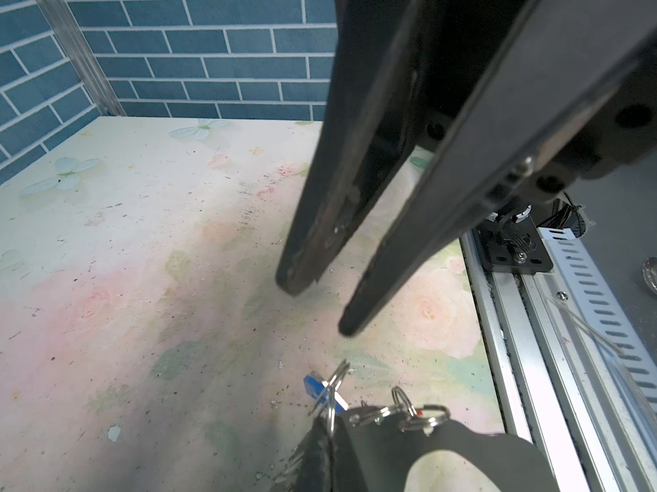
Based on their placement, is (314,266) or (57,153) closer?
(314,266)

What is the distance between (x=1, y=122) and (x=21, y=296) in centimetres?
37.4

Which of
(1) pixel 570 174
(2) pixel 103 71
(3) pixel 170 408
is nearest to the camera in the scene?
(1) pixel 570 174

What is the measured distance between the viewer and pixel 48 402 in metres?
0.229

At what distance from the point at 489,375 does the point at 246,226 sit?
0.314 metres

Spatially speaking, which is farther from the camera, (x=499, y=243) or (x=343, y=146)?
(x=499, y=243)

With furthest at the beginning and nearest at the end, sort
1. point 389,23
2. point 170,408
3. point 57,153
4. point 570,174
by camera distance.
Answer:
point 57,153 → point 170,408 → point 570,174 → point 389,23

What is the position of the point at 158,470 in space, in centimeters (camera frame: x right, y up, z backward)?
(-12.7, -15.7, -19.4)

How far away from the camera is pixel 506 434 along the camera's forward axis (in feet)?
0.672

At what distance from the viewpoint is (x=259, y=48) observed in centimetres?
56.3

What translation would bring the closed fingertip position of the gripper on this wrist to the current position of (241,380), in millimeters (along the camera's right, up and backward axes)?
(-76, -54, -147)

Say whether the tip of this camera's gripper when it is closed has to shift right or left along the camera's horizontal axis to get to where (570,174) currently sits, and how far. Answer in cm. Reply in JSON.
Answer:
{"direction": "right", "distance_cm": 7.5}

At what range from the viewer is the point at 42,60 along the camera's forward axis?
550 mm

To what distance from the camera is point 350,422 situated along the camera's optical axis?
188mm

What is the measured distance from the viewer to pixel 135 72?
0.623 m

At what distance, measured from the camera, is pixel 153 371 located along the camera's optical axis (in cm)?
24.4

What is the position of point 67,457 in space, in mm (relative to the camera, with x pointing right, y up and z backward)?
(-203, -154, -201)

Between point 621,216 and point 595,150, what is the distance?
408mm

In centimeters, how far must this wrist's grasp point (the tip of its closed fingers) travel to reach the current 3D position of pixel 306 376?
15.1

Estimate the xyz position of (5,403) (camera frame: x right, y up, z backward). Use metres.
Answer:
(-0.283, -0.128, -0.229)

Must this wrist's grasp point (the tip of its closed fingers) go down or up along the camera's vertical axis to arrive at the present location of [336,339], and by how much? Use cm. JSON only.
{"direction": "down", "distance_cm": 2.7}

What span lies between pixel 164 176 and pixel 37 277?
209 millimetres

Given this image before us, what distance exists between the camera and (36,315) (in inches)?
11.40

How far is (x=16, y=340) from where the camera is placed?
0.883 feet

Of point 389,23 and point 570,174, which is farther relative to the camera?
point 570,174

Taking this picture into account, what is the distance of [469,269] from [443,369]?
0.415ft

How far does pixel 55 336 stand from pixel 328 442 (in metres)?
0.340
